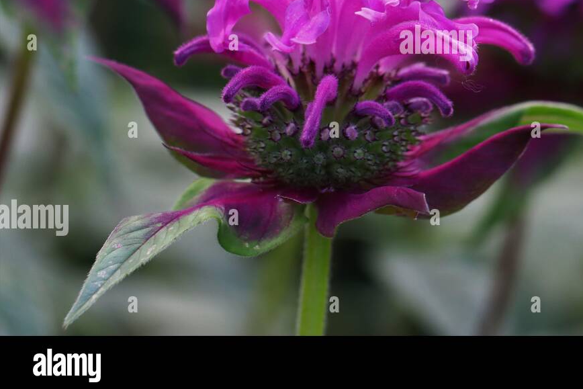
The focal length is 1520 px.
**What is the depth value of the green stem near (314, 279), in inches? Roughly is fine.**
7in.

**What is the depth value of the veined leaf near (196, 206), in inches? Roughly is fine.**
7in.

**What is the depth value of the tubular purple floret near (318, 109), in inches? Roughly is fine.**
7in.

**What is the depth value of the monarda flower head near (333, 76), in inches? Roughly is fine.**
7in.

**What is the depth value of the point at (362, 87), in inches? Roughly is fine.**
7in.

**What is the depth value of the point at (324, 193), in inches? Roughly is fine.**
7in.

